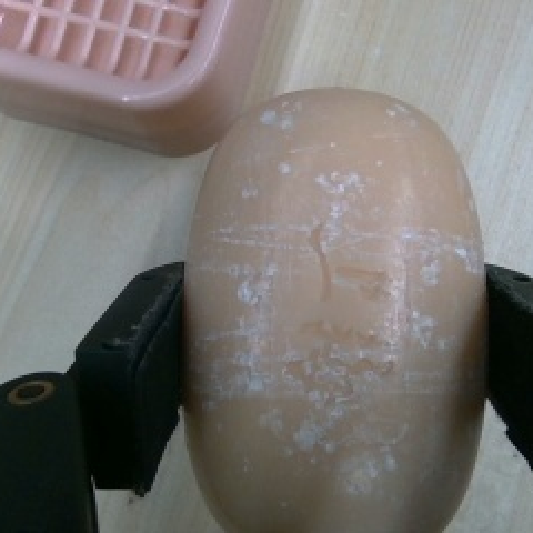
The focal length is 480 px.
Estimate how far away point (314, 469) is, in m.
0.072
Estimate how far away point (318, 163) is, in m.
0.080
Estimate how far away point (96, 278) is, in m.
0.145
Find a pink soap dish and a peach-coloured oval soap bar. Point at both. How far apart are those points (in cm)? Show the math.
Pink soap dish: at (125, 72), depth ≈ 13.0 cm
Peach-coloured oval soap bar: at (336, 283), depth ≈ 7.5 cm
Difference across the image ≈ 7.5 cm
Depth difference = 13.0 - 7.5 = 5.5 cm
Total distance = √(difference across the image² + depth difference²) = √(7.5² + 5.5²) = 9.3 cm
